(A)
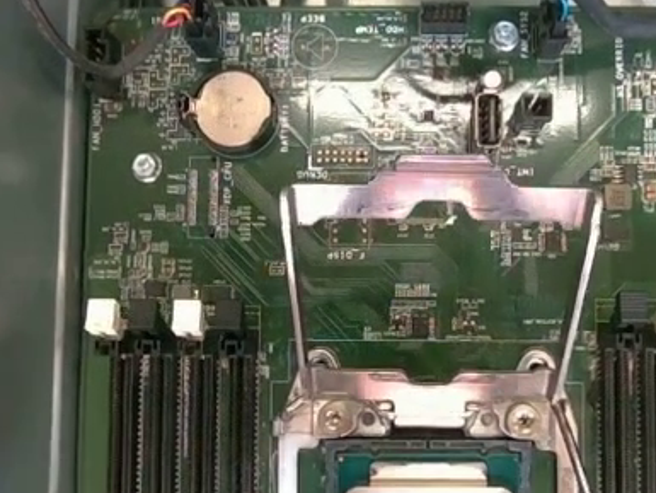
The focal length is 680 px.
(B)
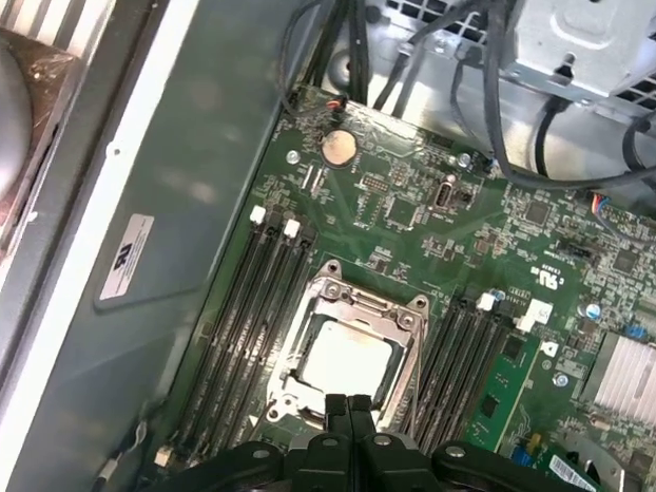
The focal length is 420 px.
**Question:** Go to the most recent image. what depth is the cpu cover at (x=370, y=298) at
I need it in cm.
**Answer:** about 24.2 cm

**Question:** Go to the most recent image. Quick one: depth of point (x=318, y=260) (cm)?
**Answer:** about 24.8 cm

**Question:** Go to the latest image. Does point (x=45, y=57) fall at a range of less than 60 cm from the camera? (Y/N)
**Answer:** Y

